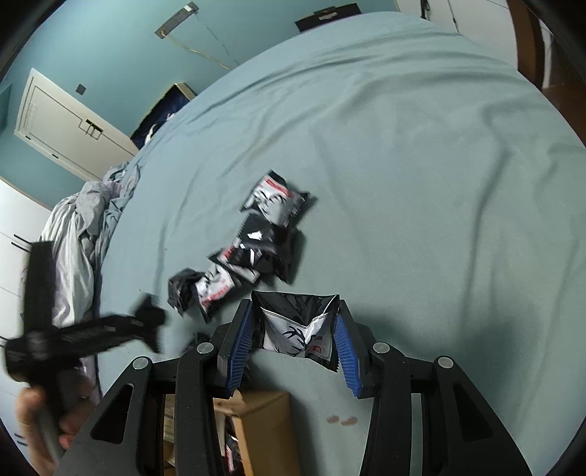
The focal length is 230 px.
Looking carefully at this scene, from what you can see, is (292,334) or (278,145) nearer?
(292,334)

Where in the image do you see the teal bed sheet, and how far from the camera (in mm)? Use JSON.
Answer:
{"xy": [421, 165], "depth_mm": 183}

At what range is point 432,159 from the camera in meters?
0.178

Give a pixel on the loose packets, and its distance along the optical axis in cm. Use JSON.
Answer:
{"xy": [256, 242], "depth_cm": 20.0}

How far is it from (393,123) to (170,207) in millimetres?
390

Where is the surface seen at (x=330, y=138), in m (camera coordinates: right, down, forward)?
(0.046, -0.134, 0.249)

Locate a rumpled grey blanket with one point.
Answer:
[73, 234]

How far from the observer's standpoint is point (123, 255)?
44.2 cm

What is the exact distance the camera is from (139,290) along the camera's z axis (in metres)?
0.345

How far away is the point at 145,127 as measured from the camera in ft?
4.318

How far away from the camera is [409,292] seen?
158 millimetres

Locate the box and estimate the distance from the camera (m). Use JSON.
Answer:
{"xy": [256, 432], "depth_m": 0.116}

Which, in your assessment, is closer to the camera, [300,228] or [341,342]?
[341,342]

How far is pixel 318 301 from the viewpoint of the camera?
0.112 meters

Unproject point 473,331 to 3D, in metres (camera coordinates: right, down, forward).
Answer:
(0.137, 0.063, 0.120)

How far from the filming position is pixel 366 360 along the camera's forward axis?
0.069m

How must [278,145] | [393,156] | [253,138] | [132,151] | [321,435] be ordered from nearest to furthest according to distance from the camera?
[321,435]
[393,156]
[278,145]
[253,138]
[132,151]

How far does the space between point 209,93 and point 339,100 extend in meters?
0.537

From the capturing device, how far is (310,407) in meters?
0.162

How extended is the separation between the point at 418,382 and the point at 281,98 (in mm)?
424

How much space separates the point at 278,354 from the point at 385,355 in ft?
0.475
